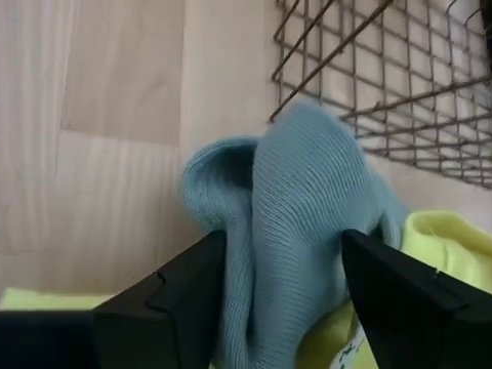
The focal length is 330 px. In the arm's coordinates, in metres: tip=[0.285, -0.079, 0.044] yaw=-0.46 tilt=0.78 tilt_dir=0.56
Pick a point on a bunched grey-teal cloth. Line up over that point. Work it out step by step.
Bunched grey-teal cloth: at (300, 195)
Where the gripper would land: (282, 243)
Offset right in the image ≈ -0.007 m, after correcting for the viewing angle (in raw pixels, the point is right of the landing spot)
Offset up in the image ≈ 0.011 m
Image right, in the arm's axes = (cos(yaw), sin(yaw)) = (cos(-0.46), sin(-0.46)) = (0.896, -0.444)
Image up, in the arm's axes = (-sin(yaw), cos(yaw)) = (0.444, 0.896)
Move = offset right × image right + offset up × image up = -0.007 × (0.896, -0.444) + 0.011 × (0.444, 0.896) = (-0.001, 0.013) m
Target = tip + move = (0.285, -0.079) + (-0.001, 0.013) = (0.284, -0.066) m
Distance to move = √((-0.001)² + 0.013²) = 0.013 m
Already lined up (within 0.02 m)? 0.013 < 0.02, so yes
